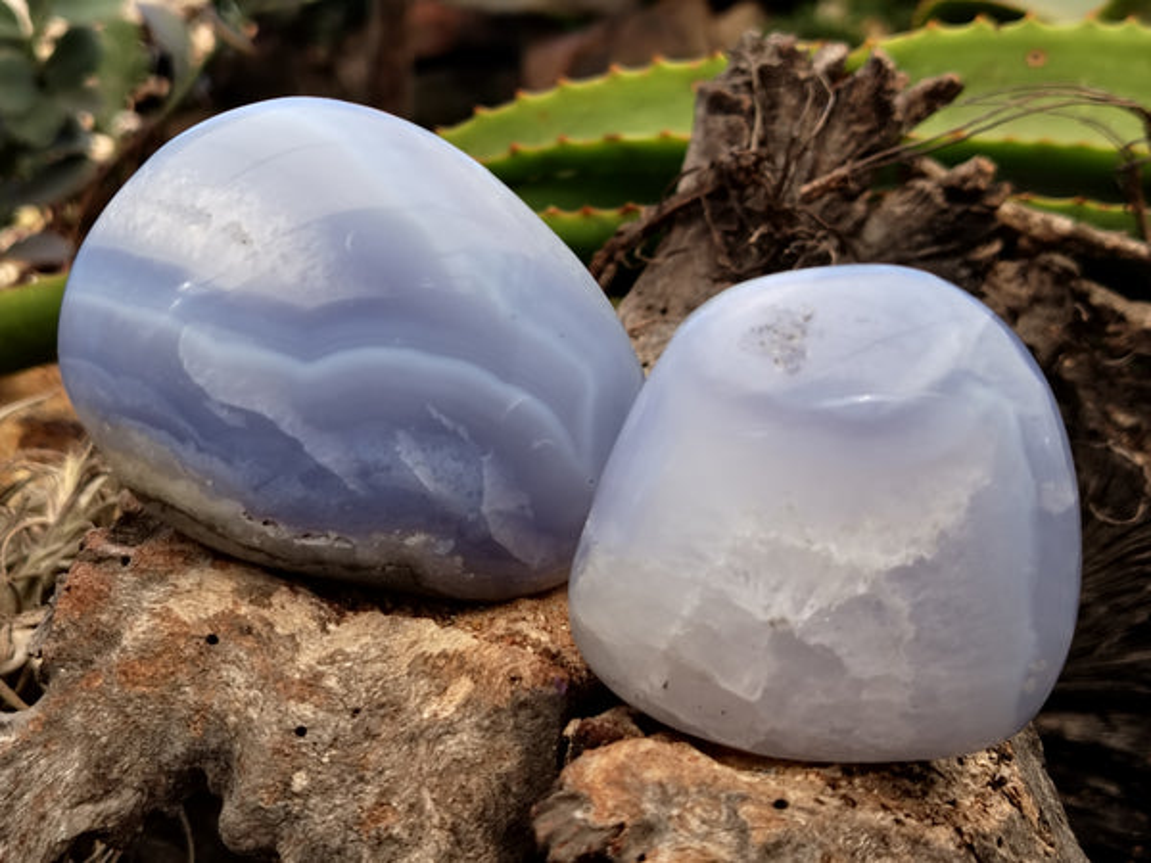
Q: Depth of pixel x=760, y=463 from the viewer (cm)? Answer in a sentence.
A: In this image, the depth of pixel x=760, y=463 is roughly 18.6 cm.
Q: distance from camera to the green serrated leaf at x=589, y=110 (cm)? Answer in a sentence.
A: The distance between the camera and the green serrated leaf at x=589, y=110 comes out to 33.0 cm.
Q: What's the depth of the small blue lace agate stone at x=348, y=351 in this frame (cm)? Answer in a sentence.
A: The z-distance from the camera to the small blue lace agate stone at x=348, y=351 is 20.0 cm.
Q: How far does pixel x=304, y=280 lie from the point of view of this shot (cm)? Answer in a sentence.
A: From the viewpoint of this photo, pixel x=304, y=280 is 20.0 cm away.
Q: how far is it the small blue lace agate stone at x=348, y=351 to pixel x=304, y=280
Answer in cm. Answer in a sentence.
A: As the crow flies, the small blue lace agate stone at x=348, y=351 to pixel x=304, y=280 is 0.9 cm.
